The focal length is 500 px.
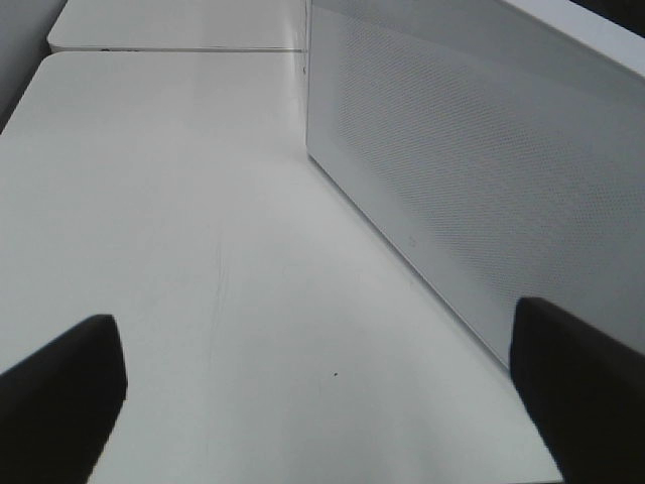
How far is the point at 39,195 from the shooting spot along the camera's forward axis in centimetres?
49.5

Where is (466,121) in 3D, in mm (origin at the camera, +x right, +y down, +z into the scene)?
(95, -65, 327)

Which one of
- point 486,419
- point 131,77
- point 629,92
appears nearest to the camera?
point 629,92

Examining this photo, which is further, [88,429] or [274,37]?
[274,37]

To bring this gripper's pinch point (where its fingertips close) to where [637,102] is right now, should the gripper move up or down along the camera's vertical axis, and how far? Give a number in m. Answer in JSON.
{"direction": "up", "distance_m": 0.086}

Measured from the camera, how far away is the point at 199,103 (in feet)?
1.99

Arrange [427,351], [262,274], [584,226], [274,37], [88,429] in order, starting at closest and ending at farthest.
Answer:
[88,429], [584,226], [427,351], [262,274], [274,37]

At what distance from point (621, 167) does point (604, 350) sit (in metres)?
0.19

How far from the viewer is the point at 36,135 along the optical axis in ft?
1.82

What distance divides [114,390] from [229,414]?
0.26 m

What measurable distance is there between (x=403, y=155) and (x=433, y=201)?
1.73 inches

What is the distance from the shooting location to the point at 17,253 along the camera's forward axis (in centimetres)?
44.6

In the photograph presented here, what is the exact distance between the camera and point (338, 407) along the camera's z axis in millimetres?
364

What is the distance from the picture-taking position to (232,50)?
0.69 metres

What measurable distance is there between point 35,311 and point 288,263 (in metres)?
0.21

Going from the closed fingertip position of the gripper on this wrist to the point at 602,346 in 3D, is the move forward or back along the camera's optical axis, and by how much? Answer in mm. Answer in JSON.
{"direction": "back", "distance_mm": 27}

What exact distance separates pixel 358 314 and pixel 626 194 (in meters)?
0.23

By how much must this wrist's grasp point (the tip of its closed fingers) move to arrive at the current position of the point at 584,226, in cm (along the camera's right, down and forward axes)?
(14.8, -2.8, 16.1)

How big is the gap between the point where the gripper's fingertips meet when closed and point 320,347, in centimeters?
28.4

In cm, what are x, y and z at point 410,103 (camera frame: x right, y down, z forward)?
(6.6, -8.6, 36.7)

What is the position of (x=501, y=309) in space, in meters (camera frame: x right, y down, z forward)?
(0.135, 0.066, 0.373)

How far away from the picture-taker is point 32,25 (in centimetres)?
66.6

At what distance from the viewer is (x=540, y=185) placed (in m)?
0.30

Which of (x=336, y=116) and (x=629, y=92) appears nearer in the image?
(x=629, y=92)

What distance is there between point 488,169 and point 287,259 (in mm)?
201

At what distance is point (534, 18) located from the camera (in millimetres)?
259

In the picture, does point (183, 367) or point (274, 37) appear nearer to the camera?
point (183, 367)
